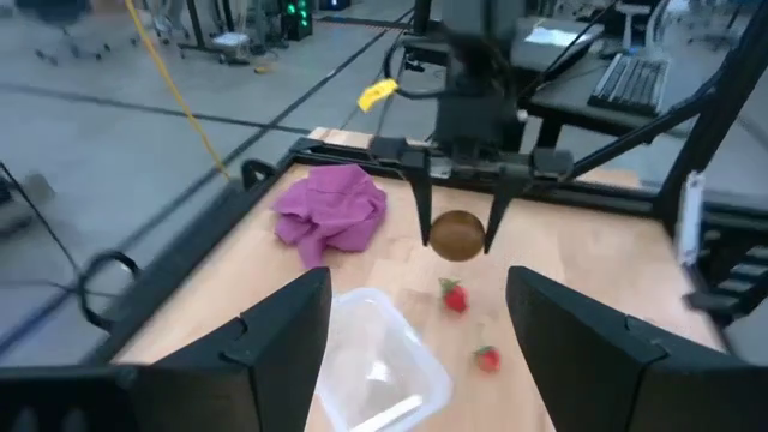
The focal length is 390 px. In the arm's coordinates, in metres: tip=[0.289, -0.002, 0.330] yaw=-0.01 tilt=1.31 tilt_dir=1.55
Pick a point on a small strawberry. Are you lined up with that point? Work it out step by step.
Small strawberry: pixel (486, 354)
Going straight down, the gripper lands: below the image
Offset right in the image ≈ 0.117 m
Offset up in the image ≈ 0.207 m
Image right, in the arm's axes = (cos(yaw), sin(yaw)) = (cos(-0.01), sin(-0.01)) = (1.000, -0.010)
Image up, in the arm's axes = (-sin(yaw), cos(yaw)) = (0.010, 1.000)
Move = offset right * image right + offset up * image up = 0.117 * (1.000, -0.010) + 0.207 * (0.010, 1.000) = (0.119, 0.206) m
Target = tip + move = (0.289, -0.002) + (0.119, 0.206) = (0.408, 0.204) m
Length of the move = sqrt(0.119^2 + 0.206^2) = 0.238 m
Lined up (within 0.02 m)? 0.238 >= 0.02, so no
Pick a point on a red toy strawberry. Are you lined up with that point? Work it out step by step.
Red toy strawberry: pixel (454, 293)
Going straight down, the gripper lands: below the image
Offset right in the image ≈ 0.089 m
Offset up in the image ≈ 0.296 m
Image right, in the arm's axes = (cos(yaw), sin(yaw)) = (cos(-0.01), sin(-0.01)) = (1.000, -0.010)
Image up, in the arm's axes = (-sin(yaw), cos(yaw)) = (0.010, 1.000)
Move = offset right * image right + offset up * image up = 0.089 * (1.000, -0.010) + 0.296 * (0.010, 1.000) = (0.092, 0.295) m
Target = tip + move = (0.289, -0.002) + (0.092, 0.295) = (0.381, 0.293) m
Length of the move = sqrt(0.092^2 + 0.295^2) = 0.309 m
Lined up (within 0.02 m)? 0.309 >= 0.02, so no
